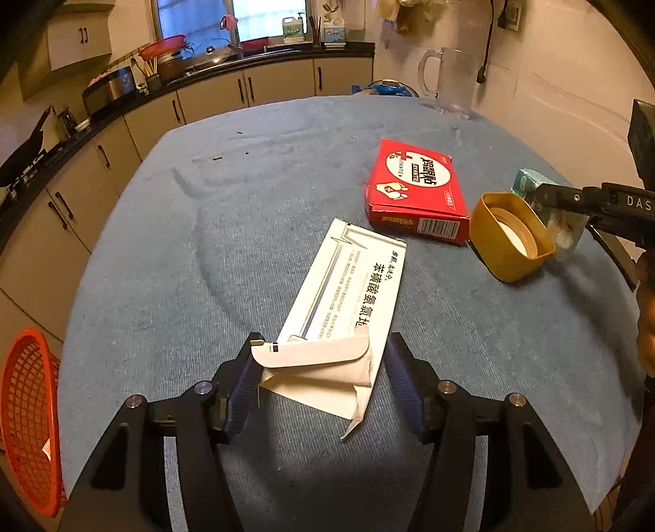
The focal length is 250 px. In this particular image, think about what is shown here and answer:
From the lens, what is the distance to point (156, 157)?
0.988 ft

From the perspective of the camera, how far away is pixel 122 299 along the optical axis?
0.14 meters

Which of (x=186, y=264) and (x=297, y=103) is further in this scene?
(x=297, y=103)

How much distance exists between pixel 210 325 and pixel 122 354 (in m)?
0.07

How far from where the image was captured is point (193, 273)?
159 mm

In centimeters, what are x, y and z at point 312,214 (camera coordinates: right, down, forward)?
(-1.0, -4.5, 19.2)

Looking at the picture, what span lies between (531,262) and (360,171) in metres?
0.17

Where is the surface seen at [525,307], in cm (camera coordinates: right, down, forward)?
(14.1, 2.5, 13.5)

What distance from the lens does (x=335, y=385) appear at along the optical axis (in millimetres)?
110

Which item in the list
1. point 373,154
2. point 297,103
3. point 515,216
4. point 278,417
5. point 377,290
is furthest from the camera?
point 297,103

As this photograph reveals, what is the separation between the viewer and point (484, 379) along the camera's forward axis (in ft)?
0.36

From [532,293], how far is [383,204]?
5.27 inches

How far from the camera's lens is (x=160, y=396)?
0.11 meters

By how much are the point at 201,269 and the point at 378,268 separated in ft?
0.39

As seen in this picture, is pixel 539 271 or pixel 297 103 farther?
pixel 297 103

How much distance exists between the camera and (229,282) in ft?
0.50

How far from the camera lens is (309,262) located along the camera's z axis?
0.533 ft
